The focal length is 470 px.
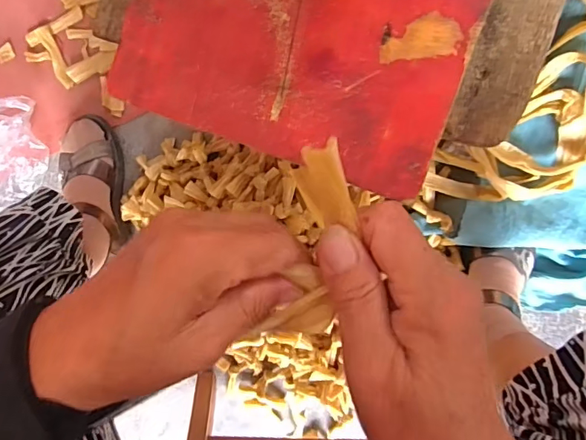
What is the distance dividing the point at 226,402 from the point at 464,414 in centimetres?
60.5

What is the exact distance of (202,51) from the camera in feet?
0.741

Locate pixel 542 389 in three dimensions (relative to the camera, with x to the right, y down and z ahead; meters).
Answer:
(0.205, 0.137, 0.420)

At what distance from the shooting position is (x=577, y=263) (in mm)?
655

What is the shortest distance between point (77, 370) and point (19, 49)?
0.653m

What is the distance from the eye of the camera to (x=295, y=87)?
0.737 ft

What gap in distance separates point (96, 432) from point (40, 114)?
48.5cm

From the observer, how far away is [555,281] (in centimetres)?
67.0

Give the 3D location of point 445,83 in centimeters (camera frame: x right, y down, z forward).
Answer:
(7.3, -6.7, 22.2)

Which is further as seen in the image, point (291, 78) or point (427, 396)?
point (291, 78)

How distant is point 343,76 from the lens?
0.730 ft

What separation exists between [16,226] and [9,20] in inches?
16.75

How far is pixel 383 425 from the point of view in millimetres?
188

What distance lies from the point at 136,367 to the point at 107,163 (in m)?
0.519

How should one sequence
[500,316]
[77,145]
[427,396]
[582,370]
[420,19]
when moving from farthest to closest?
[77,145] → [500,316] → [582,370] → [420,19] → [427,396]

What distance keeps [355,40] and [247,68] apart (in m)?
0.055

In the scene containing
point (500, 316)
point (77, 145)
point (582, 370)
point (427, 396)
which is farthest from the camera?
point (77, 145)

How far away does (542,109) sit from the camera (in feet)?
1.879

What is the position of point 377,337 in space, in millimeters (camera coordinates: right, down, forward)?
(32, 44, 191)

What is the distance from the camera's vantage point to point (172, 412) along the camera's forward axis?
0.752 meters

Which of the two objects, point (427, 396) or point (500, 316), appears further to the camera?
point (500, 316)

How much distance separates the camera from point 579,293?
2.220ft

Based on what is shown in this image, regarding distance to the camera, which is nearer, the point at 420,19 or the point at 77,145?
the point at 420,19
